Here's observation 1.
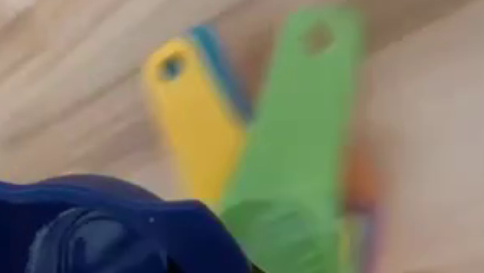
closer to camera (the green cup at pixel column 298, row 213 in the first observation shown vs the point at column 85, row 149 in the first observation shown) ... green cup at pixel column 298, row 213 in the first observation shown
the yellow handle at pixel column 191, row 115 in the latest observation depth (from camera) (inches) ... 8.9
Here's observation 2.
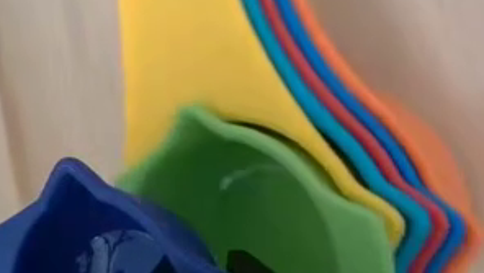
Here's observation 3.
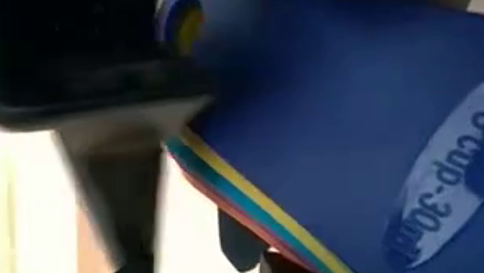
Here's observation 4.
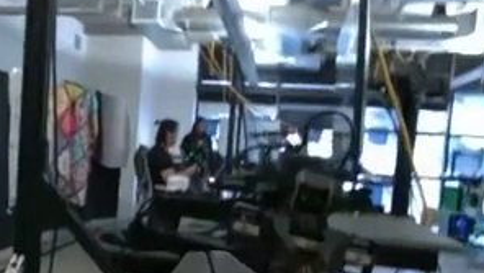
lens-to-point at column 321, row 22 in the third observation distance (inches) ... 3.6
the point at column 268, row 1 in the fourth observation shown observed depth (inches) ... 191.4
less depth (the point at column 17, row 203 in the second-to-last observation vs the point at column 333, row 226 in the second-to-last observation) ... point at column 333, row 226 in the second-to-last observation
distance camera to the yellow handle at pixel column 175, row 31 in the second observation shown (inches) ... 4.7
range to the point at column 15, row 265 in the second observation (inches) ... 4.2
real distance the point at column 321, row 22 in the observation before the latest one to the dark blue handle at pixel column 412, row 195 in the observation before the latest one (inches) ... 1.3
